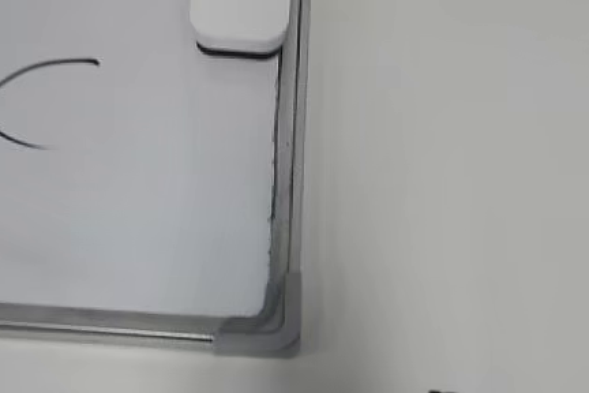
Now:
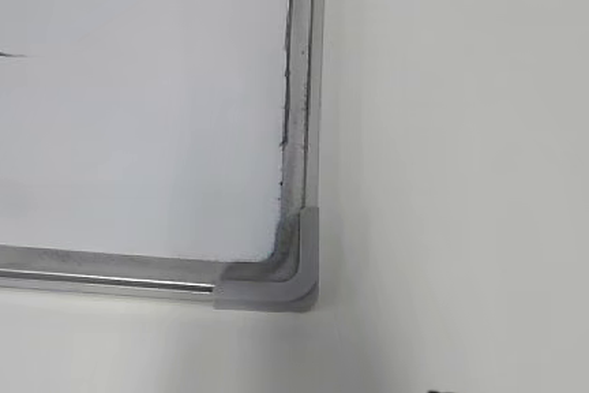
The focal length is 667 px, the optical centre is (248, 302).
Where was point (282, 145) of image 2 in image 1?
[270, 220]
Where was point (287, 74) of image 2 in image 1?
[274, 162]
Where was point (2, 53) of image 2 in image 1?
[34, 145]
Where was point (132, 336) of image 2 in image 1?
[145, 380]
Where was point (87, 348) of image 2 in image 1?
[108, 390]
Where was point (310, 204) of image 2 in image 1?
[293, 269]
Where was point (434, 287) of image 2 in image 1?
[397, 337]
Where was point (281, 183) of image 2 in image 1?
[269, 252]
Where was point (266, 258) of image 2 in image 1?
[257, 314]
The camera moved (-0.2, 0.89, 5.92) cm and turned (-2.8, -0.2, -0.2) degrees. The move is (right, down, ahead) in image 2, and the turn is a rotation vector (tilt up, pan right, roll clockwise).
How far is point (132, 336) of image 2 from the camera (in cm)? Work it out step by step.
Match in image 1: (145, 380)
Lens distortion: small
Without the rotation = (145, 380) rotated by (2.8, 0.2, 0.2) degrees = (148, 347)
Parallax in x = 148 - 132 = 16 px
Pixels from centre = 148 - 248 = -100 px
Depth = (focal length * move right - pixels from centre * move ahead) / parallax = (667 * (-0.2) - (-100) * 5.92) / 16 = (-133.4 - (-592)) / 16 = 458.6 / 16 = 28.7 cm
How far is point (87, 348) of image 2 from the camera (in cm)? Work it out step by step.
Match in image 1: (108, 390)
Lens distortion: small
Without the rotation = (108, 390) rotated by (2.8, 0.2, 0.2) degrees = (111, 356)
Parallax in x = 111 - 87 = 24 px
Pixels from centre = 111 - 248 = -137 px
Depth = (focal length * move right - pixels from centre * move ahead) / parallax = (667 * (-0.2) - (-137) * 5.92) / 24 = (-133.4 - (-811.04)) / 24 = 677.64 / 24 = 28.2 cm
